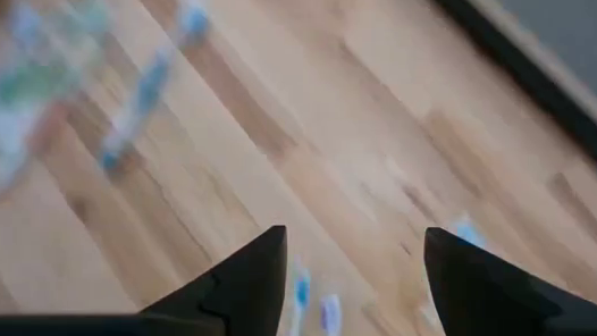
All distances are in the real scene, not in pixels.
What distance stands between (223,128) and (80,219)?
0.523 feet

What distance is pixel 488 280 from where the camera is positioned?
0.068m

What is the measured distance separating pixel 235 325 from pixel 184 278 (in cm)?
29.6

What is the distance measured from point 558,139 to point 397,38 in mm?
178

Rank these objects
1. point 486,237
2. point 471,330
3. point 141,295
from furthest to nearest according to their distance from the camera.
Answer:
point 141,295, point 486,237, point 471,330

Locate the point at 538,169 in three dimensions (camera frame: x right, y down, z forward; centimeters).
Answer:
(21.8, 0.1, 32.0)

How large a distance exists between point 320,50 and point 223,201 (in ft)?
0.574

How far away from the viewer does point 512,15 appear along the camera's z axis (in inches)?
14.36

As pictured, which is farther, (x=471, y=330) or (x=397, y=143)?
(x=397, y=143)

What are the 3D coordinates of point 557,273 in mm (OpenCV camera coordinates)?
(225, 91, 301)

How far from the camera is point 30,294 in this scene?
348mm

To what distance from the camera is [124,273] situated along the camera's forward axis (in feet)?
1.125

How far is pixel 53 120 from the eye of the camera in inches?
15.01

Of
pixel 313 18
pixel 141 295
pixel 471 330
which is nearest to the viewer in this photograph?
pixel 471 330

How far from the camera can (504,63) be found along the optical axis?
337mm

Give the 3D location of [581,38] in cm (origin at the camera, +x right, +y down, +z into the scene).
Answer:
(27.8, -12.8, 34.5)

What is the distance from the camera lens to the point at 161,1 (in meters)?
0.397

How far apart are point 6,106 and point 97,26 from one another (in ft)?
0.392

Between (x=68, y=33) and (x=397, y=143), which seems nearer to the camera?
(x=397, y=143)

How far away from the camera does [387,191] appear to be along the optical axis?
33.2cm

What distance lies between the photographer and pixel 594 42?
0.343 m

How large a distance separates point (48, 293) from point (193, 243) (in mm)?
141

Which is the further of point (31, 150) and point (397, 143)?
point (31, 150)
